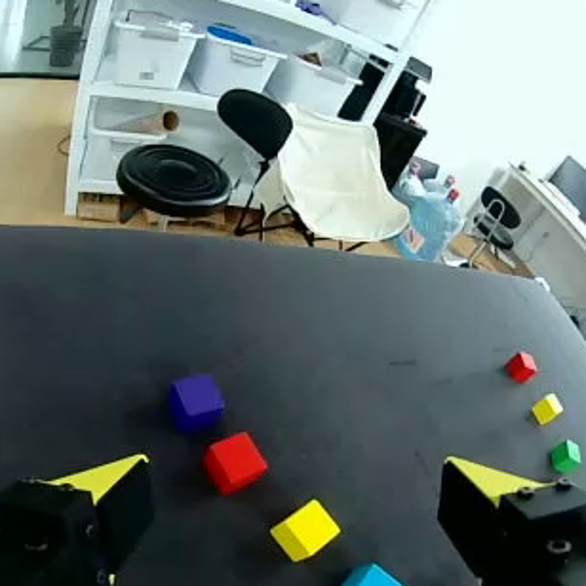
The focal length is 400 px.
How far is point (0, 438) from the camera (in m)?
0.21
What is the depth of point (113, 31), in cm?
109.4
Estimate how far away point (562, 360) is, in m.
0.63
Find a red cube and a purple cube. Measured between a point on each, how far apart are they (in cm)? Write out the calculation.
Red cube: pixel (234, 461), depth ≈ 25.3 cm
Purple cube: pixel (196, 404), depth ≈ 27.0 cm
Gap in the image plane ≈ 4.5 cm
Depth gap = 27.0 - 25.3 = 1.7 cm
Straight-line distance = sqrt(gap in the image plane^2 + depth gap^2) = sqrt(4.5^2 + 1.7^2) = 4.8 cm
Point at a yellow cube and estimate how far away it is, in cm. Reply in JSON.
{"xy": [307, 527], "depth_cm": 24.0}
